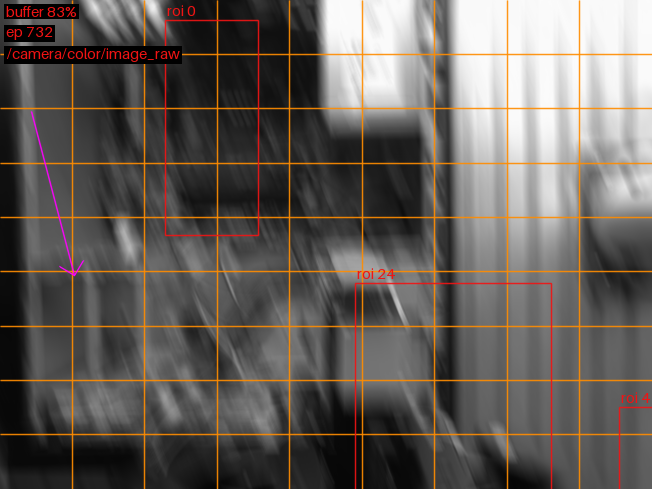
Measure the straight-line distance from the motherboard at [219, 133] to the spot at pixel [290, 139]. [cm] approximately 8.3 centimeters
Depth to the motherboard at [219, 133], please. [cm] approximately 46.2 centimeters
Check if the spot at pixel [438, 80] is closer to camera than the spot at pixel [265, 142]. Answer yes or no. yes
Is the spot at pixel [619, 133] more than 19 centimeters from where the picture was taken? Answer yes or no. yes
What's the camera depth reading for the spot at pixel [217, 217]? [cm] approximately 46.2 centimeters
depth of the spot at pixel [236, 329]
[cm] approximately 41.8 centimeters
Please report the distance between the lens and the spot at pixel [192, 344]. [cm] approximately 44.5 centimeters
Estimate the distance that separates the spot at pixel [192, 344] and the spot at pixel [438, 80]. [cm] approximately 36.0 centimeters
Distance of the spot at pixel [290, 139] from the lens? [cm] approximately 46.0 centimeters
